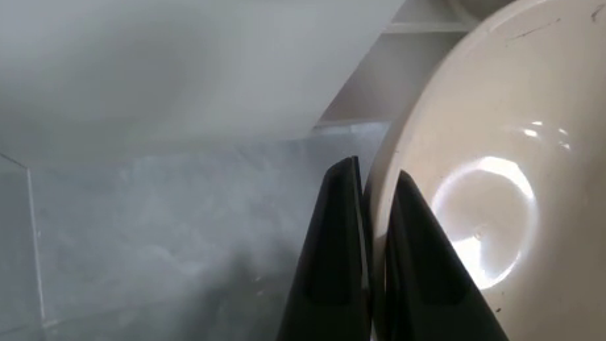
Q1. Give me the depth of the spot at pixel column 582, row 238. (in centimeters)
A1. About 15.9 cm.

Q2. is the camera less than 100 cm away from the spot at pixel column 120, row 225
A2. yes

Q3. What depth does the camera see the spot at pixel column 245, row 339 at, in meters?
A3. The spot at pixel column 245, row 339 sits about 0.724 m away.

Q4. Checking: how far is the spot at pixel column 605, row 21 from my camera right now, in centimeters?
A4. Estimated at 11.7 cm.

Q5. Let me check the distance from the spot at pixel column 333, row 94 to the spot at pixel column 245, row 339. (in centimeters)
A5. Around 45.0 cm, point to point.

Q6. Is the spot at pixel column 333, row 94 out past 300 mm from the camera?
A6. yes

